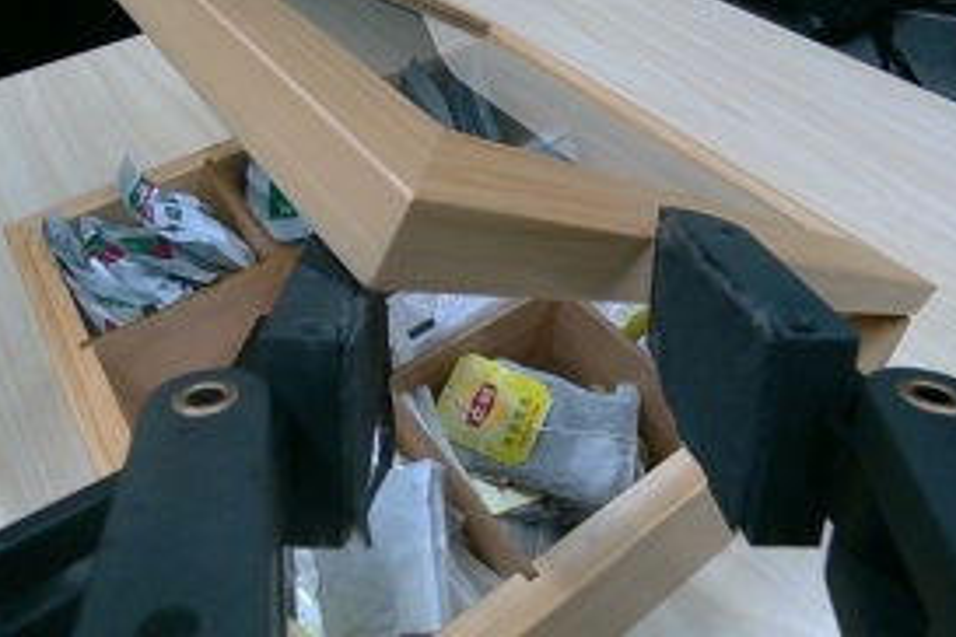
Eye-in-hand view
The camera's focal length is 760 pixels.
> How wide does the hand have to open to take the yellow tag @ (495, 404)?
3.1 cm, roughly.
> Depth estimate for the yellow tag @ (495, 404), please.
About 23.5 cm from the camera.
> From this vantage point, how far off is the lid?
Approximately 9.2 cm.
